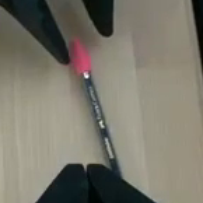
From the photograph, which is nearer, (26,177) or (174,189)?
(26,177)

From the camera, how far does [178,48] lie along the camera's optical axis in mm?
333

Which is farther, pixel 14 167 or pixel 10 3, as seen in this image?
pixel 14 167

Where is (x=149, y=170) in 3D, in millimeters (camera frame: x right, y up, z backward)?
(30, -46, -306)

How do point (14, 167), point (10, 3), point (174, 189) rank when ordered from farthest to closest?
point (174, 189) > point (14, 167) > point (10, 3)

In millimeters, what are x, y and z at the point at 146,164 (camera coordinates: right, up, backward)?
(28, -42, -306)

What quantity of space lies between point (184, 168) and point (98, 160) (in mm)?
58

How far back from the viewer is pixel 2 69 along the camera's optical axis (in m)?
0.298

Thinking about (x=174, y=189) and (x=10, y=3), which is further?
(x=174, y=189)

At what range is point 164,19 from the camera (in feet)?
1.104

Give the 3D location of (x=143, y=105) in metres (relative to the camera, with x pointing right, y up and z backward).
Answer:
(0.027, -0.003, -0.316)

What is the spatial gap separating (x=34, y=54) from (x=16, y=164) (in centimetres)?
7.6

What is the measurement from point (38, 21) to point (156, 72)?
98 mm

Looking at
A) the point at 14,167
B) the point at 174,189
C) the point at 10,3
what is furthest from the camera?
the point at 174,189

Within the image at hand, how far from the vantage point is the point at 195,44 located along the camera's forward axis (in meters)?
0.338

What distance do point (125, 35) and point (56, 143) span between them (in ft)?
0.302

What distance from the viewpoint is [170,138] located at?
0.315 meters

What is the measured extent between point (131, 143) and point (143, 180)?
0.083ft

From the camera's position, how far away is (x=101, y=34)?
306 millimetres

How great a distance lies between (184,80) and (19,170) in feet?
0.431

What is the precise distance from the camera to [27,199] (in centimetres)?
28.1

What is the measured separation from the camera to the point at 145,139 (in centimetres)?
31.0

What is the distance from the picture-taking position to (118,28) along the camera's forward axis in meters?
0.326
